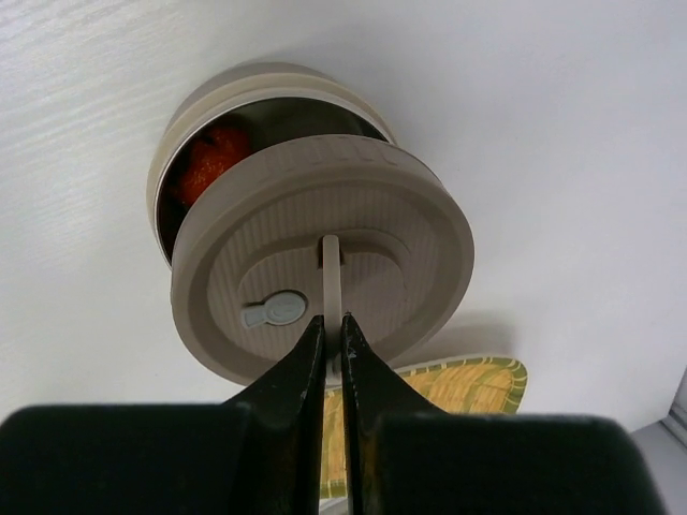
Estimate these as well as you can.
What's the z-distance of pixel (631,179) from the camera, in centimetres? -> 29.0 cm.
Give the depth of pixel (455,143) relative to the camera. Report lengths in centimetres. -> 23.7 cm.
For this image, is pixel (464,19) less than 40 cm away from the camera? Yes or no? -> Yes.
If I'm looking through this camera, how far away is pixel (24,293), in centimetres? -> 22.1 cm.
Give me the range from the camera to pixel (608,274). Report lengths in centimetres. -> 34.4 cm.
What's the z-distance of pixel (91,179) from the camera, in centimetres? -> 19.7 cm.
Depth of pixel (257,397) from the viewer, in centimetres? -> 7.5 cm.
